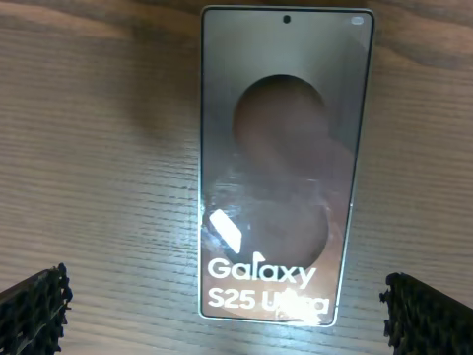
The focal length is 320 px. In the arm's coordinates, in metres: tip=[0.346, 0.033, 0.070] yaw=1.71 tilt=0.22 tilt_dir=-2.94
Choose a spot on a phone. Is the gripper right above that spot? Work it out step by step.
Phone: pixel (285, 54)
Spot straight below the gripper: (233, 213)
Error right in the image ≈ 0.023 m
Error up in the image ≈ 0.076 m
Image right, in the arm's axes = (cos(yaw), sin(yaw)) = (cos(1.71), sin(1.71)) = (-0.139, 0.990)
Image up, in the arm's axes = (-sin(yaw), cos(yaw)) = (-0.990, -0.139)
Move = error right · image right + error up · image up = 0.023 · (-0.139, 0.990) + 0.076 · (-0.990, -0.139) = (-0.078, 0.012) m
Target = tip + move = (0.346, 0.033) + (-0.078, 0.012) = (0.268, 0.045) m
Distance to move = √((-0.078)² + 0.012²) = 0.079 m
Lined up (within 0.02 m)? 0.079 ≥ 0.02, so no
